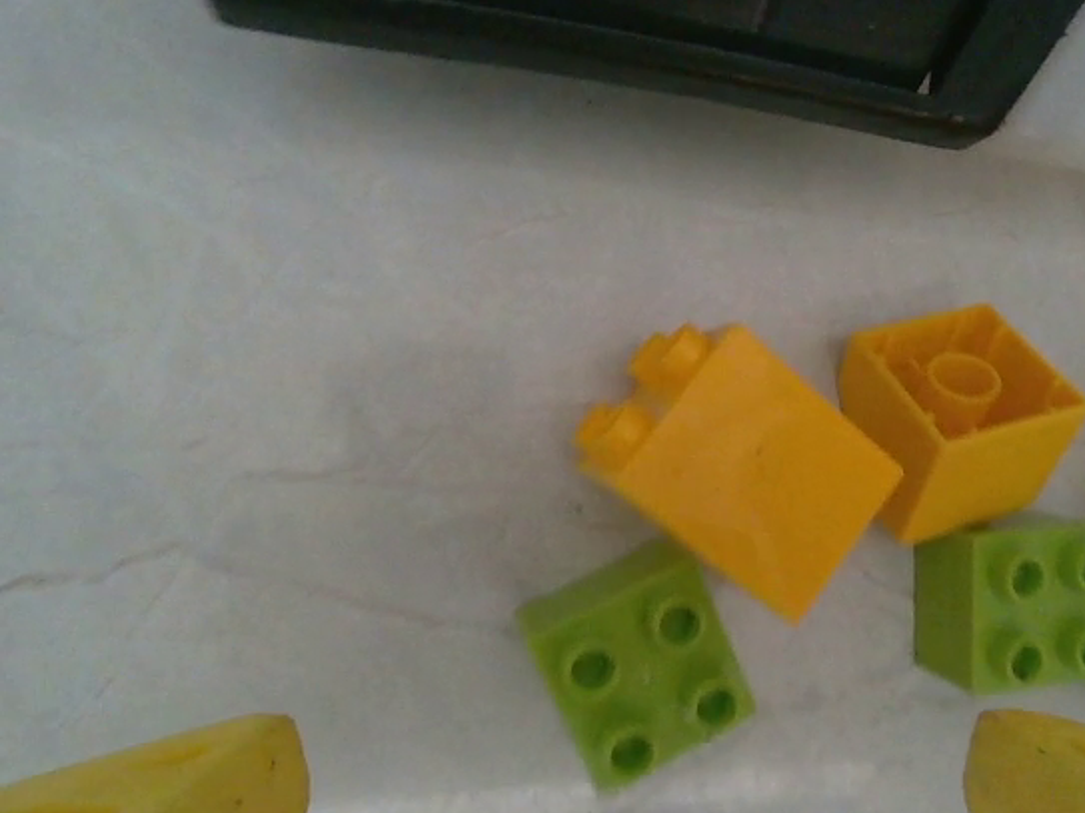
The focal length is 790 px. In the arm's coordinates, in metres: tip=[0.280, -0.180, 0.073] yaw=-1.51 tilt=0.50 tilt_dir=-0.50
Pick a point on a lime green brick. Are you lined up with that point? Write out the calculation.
Lime green brick: at (636, 662)
Spot straight below the gripper: (571, 670)
Offset right in the image ≈ 0.011 m
Offset up in the image ≈ 0.000 m
Image right, in the arm's axes = (cos(yaw), sin(yaw)) = (cos(-1.51), sin(-1.51)) = (0.061, -0.998)
Image up, in the arm's axes = (-sin(yaw), cos(yaw)) = (0.998, 0.061)
Move = offset right × image right + offset up × image up = 0.011 × (0.061, -0.998) + 0.000 × (0.998, 0.061) = (0.001, -0.011) m
Target = tip + move = (0.280, -0.180) + (0.001, -0.011) = (0.281, -0.191) m
Length of the move = √(0.001² + (-0.011)²) = 0.011 m
Lined up (within 0.02 m)? 0.011 < 0.02, so yes
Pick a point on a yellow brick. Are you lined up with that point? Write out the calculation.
Yellow brick: at (740, 466)
Spot straight below the gripper: (571, 670)
Offset right in the image ≈ 0.024 m
Offset up in the image ≈ 0.033 m
Image right, in the arm's axes = (cos(yaw), sin(yaw)) = (cos(-1.51), sin(-1.51)) = (0.061, -0.998)
Image up, in the arm's axes = (-sin(yaw), cos(yaw)) = (0.998, 0.061)
Move = offset right × image right + offset up × image up = 0.024 × (0.061, -0.998) + 0.033 × (0.998, 0.061) = (0.034, -0.022) m
Target = tip + move = (0.280, -0.180) + (0.034, -0.022) = (0.314, -0.202) m
Length of the move = √(0.034² + (-0.022)²) = 0.040 m
Lined up (within 0.02 m)? 0.040 ≥ 0.02, so no
